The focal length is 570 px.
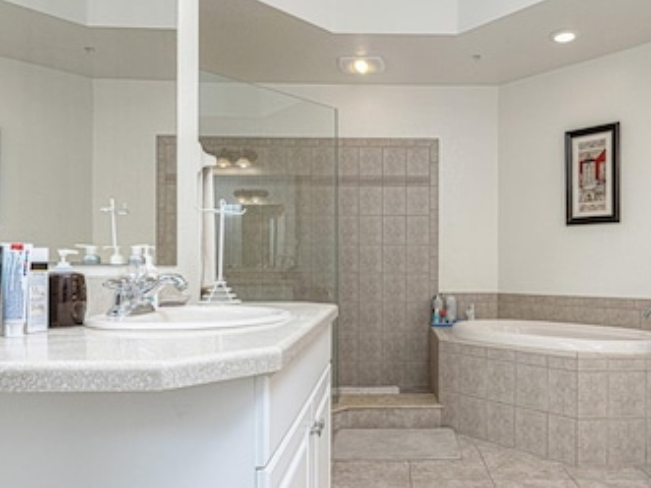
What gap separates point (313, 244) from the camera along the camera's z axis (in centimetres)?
364

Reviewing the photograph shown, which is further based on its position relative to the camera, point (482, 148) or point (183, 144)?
point (482, 148)

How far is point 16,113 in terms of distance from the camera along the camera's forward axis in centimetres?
133

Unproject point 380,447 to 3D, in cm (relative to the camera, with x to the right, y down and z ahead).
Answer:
(31, 110, 301)

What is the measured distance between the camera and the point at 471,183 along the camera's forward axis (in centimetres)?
408

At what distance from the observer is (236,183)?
11.1 ft

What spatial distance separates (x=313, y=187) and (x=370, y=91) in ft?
3.21

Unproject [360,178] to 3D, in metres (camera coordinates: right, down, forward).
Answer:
(0.28, -0.47, 4.13)

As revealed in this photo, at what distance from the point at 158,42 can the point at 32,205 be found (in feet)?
2.29

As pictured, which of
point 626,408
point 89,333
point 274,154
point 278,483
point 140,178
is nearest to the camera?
point 278,483

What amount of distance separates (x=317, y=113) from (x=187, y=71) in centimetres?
178

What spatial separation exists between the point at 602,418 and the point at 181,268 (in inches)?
82.9

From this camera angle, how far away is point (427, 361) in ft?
12.9

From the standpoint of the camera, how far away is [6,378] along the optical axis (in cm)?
82

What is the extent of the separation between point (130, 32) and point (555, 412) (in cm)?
245

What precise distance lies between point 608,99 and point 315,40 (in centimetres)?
187

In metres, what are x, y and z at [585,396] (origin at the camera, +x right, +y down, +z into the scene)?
(1.30, 0.76, 2.64)

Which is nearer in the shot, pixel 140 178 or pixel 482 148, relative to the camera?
pixel 140 178

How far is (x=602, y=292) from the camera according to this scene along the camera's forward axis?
3389 mm

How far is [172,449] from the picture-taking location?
3.11 ft

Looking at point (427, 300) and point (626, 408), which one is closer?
point (626, 408)

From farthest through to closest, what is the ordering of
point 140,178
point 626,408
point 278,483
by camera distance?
point 626,408 → point 140,178 → point 278,483

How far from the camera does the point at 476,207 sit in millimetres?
4067
